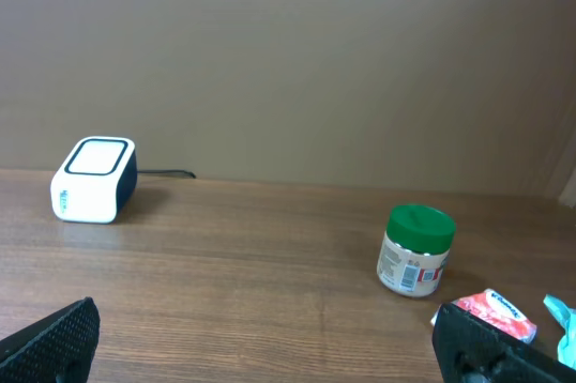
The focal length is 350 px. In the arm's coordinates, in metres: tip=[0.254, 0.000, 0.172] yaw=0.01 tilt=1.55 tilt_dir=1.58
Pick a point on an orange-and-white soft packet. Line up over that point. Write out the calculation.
Orange-and-white soft packet: pixel (487, 305)
Where the gripper would land: below the picture
Offset right in the picture ≈ 0.220 m
Offset up in the picture ≈ 0.181 m
Picture right, in the arm's axes = (cos(yaw), sin(yaw)) = (cos(0.01), sin(0.01)) = (1.000, 0.010)
Picture up, in the arm's axes = (-sin(yaw), cos(yaw)) = (-0.010, 1.000)
Move = offset right * picture right + offset up * picture up = 0.220 * (1.000, 0.010) + 0.181 * (-0.010, 1.000) = (0.218, 0.183) m
Goal = tip + move = (0.254, 0.000) + (0.218, 0.183) = (0.472, 0.183) m
Length of the move = sqrt(0.218^2 + 0.183^2) = 0.285 m
Lined up to begin with (within 0.02 m)? 0.285 >= 0.02, so no
